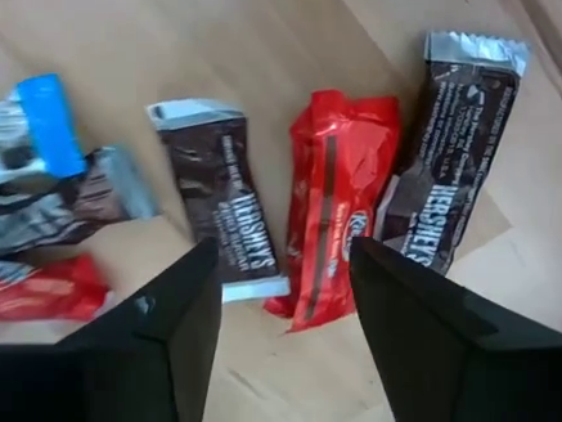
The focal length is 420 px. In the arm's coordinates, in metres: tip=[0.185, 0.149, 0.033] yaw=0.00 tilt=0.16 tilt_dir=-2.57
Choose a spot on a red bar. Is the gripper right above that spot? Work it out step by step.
Red bar: at (331, 203)
Spot straight below the gripper: (301, 215)
Offset right in the picture ~ 0.008 m
Offset up in the picture ~ 0.004 m
Picture right, in the arm's axes = (cos(yaw), sin(yaw)) = (cos(0.00), sin(0.00)) = (1.000, 0.000)
Picture up, in the arm's axes = (-sin(yaw), cos(yaw)) = (0.000, 1.000)
Move = offset right * picture right + offset up * picture up = 0.008 * (1.000, 0.000) + 0.004 * (0.000, 1.000) = (0.008, 0.004) m
Target = tip + move = (0.185, 0.149) + (0.008, 0.004) = (0.193, 0.153) m
Distance to move = sqrt(0.008**2 + 0.004**2) = 0.009 m
Lined up (within 0.02 m)? 0.009 < 0.02, so yes
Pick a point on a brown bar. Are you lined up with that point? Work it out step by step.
Brown bar: at (228, 216)
Spot straight below the gripper: (301, 215)
Offset right in the picture ~ -0.025 m
Offset up in the picture ~ -0.007 m
Picture right, in the arm's axes = (cos(yaw), sin(yaw)) = (cos(0.00), sin(0.00)) = (1.000, 0.000)
Picture up, in the arm's axes = (-sin(yaw), cos(yaw)) = (0.000, 1.000)
Move = offset right * picture right + offset up * picture up = -0.025 * (1.000, 0.000) + (-0.007) * (0.000, 1.000) = (-0.025, -0.007) m
Target = tip + move = (0.185, 0.149) + (-0.025, -0.007) = (0.160, 0.142) m
Distance to move = sqrt((-0.025)**2 + (-0.007)**2) = 0.026 m
Lined up (within 0.02 m)? 0.026 >= 0.02, so no
